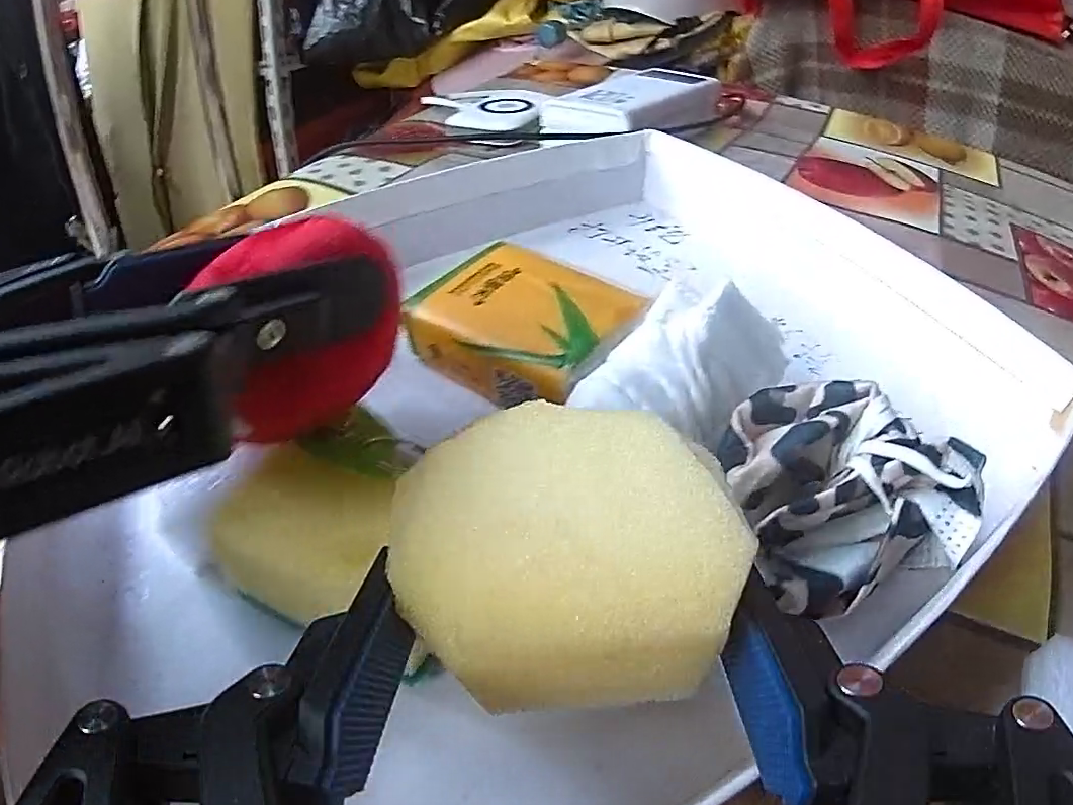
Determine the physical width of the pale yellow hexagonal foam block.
About 64 millimetres, judging by the image.
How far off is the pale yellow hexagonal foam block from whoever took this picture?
Close to 103 millimetres.
